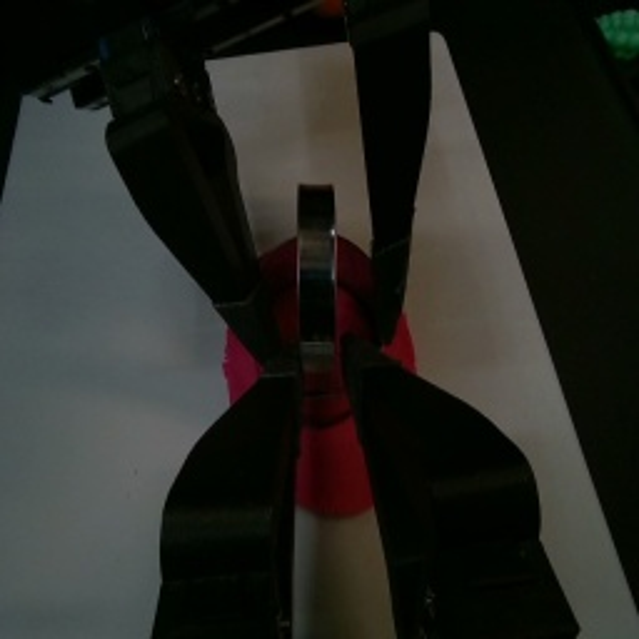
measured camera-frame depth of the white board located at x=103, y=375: 6 inches
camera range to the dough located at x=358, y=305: 6 inches
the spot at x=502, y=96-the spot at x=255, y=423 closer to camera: the spot at x=255, y=423
